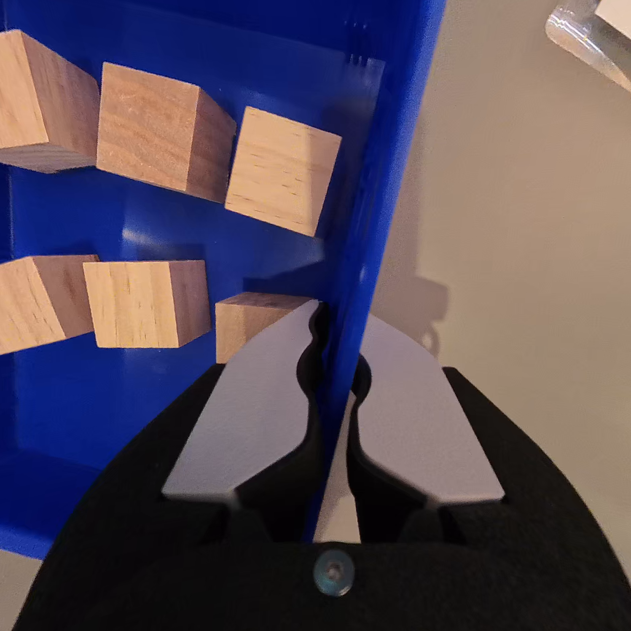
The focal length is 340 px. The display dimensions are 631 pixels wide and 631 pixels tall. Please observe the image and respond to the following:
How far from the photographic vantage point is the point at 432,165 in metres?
0.166

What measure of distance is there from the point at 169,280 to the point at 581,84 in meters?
0.204

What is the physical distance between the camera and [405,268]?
177mm

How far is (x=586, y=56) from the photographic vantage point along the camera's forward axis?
0.149 metres

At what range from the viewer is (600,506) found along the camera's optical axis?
0.181 m

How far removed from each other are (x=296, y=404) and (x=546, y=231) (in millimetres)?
157

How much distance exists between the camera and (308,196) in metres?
0.140

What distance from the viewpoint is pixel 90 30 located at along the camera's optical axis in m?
0.174

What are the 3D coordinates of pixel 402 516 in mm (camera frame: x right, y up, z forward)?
(18, -40, 64)

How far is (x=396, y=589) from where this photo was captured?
0.144 ft

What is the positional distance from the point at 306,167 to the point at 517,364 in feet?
0.480

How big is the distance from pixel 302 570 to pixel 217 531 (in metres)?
0.019

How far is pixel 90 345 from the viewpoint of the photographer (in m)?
0.208

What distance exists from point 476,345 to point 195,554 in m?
0.167

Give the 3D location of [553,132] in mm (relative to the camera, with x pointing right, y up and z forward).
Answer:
(111, 84, 155)

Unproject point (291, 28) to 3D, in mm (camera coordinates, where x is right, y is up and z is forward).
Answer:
(-9, 121, 153)

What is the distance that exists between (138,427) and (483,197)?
0.773 feet

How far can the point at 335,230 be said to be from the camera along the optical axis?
0.174 m
